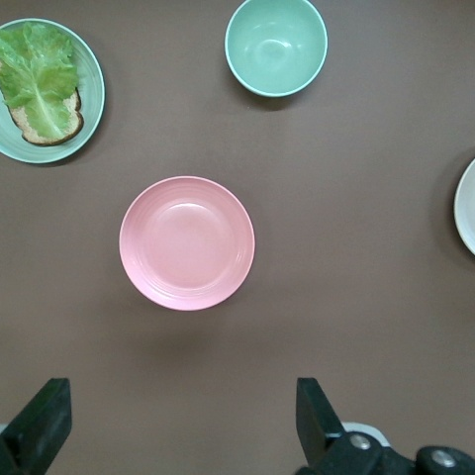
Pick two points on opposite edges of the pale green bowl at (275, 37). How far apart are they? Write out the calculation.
Actual size ≈ 13.6 cm
Edge pixels: (225, 48), (327, 48)
Size in the image = 327 − 225 = 102 px
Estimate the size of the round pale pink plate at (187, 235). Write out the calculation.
Actual size ≈ 19.7 cm
Edge pixels: (187, 176), (187, 310)
Size in the image = 310 − 176 = 134 px
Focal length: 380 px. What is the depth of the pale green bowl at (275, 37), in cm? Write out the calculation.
Depth = focal length × actual size / size in the image = 380 × 13.6 / 102 = 50.7 cm
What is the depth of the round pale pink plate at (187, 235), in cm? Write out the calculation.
Depth = focal length × actual size / size in the image = 380 × 19.7 / 134 = 55.9 cm
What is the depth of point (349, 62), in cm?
55.0
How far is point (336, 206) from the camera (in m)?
0.57
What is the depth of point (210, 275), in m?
0.58
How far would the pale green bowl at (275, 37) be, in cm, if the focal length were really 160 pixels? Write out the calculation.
Depth = focal length × actual size / size in the image = 160 × 13.6 / 102 = 21.3 cm
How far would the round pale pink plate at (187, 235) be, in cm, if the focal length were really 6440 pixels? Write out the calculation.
Depth = focal length × actual size / size in the image = 6440 × 19.7 / 134 = 946.8 cm
